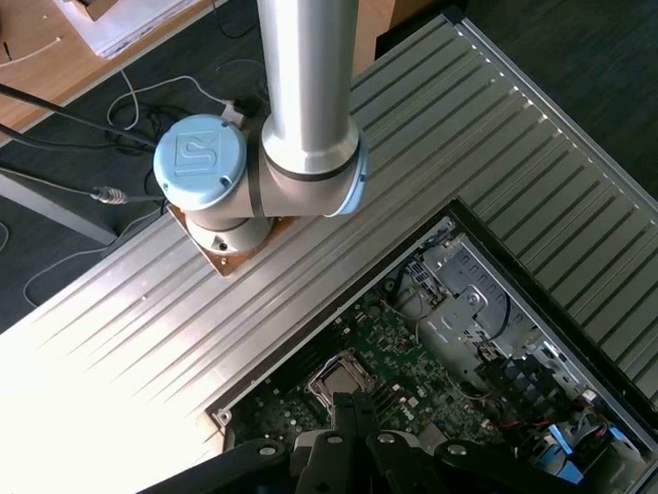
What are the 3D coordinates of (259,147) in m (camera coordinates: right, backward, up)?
(-0.085, -0.492, 0.126)

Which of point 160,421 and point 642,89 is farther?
point 642,89

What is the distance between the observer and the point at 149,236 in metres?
0.703

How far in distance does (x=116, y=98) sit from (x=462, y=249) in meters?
1.726

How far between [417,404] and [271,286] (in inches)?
11.93

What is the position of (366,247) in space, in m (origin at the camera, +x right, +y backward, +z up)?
(0.065, -0.713, 0.007)

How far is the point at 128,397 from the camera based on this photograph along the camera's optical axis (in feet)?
2.110

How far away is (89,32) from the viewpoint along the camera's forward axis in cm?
91.3

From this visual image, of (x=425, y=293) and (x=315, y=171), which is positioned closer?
(x=315, y=171)

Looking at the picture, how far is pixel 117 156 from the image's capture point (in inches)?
65.62

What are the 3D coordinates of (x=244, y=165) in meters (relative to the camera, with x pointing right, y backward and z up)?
(-0.102, -0.484, 0.103)

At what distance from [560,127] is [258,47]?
1471 mm

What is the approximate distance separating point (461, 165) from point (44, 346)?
2.566 feet

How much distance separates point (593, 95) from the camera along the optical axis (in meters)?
1.797

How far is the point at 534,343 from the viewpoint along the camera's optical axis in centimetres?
52.4

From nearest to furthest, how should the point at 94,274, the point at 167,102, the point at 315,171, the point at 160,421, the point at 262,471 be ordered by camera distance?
the point at 262,471, the point at 315,171, the point at 160,421, the point at 94,274, the point at 167,102

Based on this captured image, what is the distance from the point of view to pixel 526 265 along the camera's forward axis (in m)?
0.715

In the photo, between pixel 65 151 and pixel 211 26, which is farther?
pixel 211 26

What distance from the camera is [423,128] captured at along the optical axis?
769 mm

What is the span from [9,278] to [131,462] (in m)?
1.300

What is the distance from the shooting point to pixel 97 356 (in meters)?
0.655

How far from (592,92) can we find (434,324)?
5.880 feet

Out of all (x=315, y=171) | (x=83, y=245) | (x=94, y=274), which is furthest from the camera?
(x=83, y=245)
